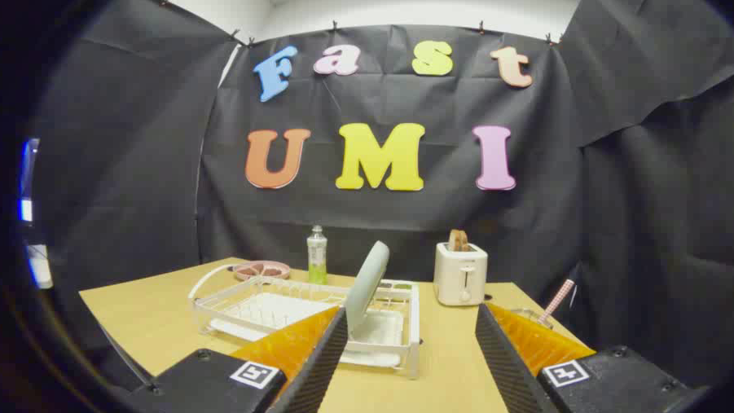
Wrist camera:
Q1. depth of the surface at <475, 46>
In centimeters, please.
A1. About 98.1 cm

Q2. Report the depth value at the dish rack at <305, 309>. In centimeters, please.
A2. About 54.3 cm

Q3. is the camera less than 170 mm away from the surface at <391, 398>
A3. Nope

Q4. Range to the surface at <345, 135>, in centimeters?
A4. About 104.2 cm

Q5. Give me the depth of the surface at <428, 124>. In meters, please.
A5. About 0.995 m

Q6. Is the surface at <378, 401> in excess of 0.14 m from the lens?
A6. Yep

